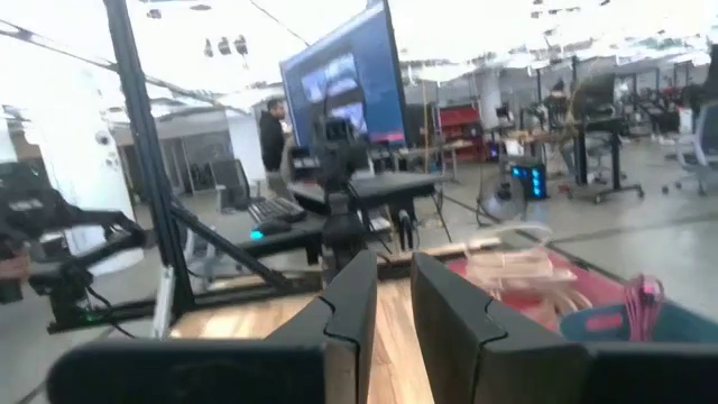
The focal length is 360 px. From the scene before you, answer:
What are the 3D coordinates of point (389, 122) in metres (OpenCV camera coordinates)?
(0.091, -0.245, 1.099)

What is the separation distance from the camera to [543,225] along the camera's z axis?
4.036 metres

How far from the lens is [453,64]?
17.639 feet

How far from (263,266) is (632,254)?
3.290 meters

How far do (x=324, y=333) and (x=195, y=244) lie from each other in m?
0.826

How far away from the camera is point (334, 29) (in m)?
1.236

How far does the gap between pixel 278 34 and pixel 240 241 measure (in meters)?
4.479

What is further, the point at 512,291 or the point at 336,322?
the point at 512,291

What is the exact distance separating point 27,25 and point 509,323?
5.240 m

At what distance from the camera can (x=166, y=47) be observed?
4766 millimetres

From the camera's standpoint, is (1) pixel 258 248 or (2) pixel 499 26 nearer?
(1) pixel 258 248

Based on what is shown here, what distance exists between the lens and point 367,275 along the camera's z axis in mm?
87

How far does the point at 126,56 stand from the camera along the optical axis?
0.691 m

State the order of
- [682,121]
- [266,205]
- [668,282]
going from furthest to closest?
1. [682,121]
2. [668,282]
3. [266,205]

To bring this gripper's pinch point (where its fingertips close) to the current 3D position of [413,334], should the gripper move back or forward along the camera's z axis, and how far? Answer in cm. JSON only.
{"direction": "forward", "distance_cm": 47.0}

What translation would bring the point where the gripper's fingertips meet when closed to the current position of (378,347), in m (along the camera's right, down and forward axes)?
(0.018, 0.200, 0.447)

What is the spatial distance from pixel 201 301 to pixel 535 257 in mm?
679

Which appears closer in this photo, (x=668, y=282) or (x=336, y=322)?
(x=336, y=322)

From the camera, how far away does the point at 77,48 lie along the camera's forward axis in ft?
13.098

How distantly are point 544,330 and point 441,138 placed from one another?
19.501 ft

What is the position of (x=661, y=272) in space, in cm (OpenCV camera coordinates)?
(217.5, 48.8, 260.8)

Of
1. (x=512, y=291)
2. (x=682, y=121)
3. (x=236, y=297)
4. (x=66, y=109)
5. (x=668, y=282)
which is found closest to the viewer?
(x=512, y=291)

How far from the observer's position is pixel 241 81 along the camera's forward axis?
4924 mm

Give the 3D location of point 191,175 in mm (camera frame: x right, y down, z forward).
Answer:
(-2330, -398, 5039)

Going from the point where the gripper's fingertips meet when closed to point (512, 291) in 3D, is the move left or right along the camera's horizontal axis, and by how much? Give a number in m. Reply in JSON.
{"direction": "right", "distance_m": 0.225}

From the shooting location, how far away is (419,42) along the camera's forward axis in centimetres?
529.3

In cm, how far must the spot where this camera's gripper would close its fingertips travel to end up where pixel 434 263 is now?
1.7
